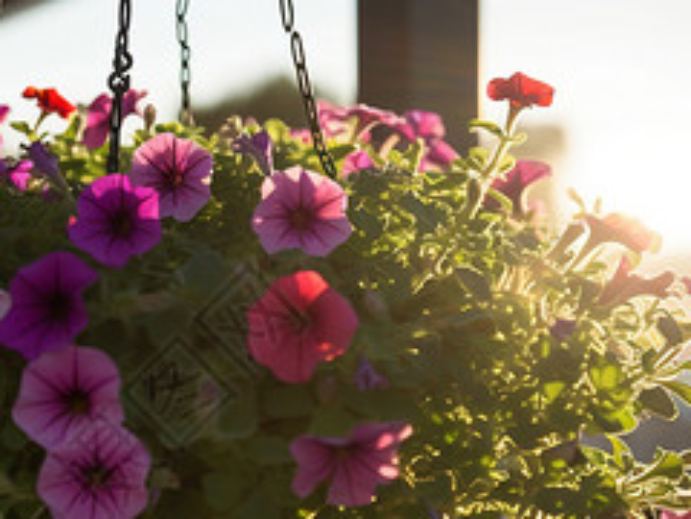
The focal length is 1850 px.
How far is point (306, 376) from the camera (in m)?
0.913
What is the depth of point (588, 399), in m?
1.038
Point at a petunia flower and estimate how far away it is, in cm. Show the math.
Pixel: (349, 462)
Edges: (295, 480), (410, 433)
Apparent size = sqrt((410 - 295)^2 + (480 - 433)^2) = 124 px
True size ≈ 6.2 cm
Distance from the camera = focal length * true size / apparent size = 1850 * 6.2 / 124 = 92.5 cm
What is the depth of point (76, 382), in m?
0.916
